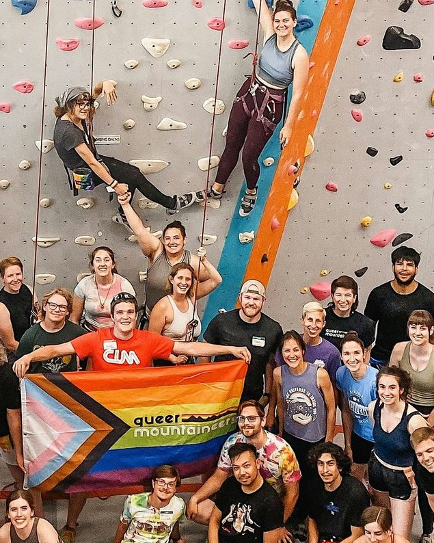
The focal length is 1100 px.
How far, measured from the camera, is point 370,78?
875cm

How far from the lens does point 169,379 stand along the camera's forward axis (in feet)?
22.0

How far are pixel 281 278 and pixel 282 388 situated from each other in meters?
2.48

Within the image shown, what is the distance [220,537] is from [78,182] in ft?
9.83

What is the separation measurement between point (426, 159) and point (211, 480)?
3.59 metres

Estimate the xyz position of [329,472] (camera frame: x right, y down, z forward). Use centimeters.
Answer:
(65, 116, 630)

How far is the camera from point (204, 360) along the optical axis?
7.36m

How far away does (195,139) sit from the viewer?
8543 mm

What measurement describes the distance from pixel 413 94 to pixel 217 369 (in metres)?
3.24

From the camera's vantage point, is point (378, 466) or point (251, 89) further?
point (251, 89)

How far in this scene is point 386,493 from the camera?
6.43m

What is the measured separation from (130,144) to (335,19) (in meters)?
1.82

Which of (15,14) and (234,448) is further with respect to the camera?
(15,14)

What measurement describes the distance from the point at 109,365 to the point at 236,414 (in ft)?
2.86

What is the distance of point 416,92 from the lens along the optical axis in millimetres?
8827

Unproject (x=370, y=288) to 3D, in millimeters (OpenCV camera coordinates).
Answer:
(1277, 150, 9252)

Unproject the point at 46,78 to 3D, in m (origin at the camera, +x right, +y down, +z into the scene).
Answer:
(-1.26, -1.42, 8.18)

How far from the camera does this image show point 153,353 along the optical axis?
6.74 meters

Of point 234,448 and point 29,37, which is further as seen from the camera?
point 29,37

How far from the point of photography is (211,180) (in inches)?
340

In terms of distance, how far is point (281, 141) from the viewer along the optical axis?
8.61m
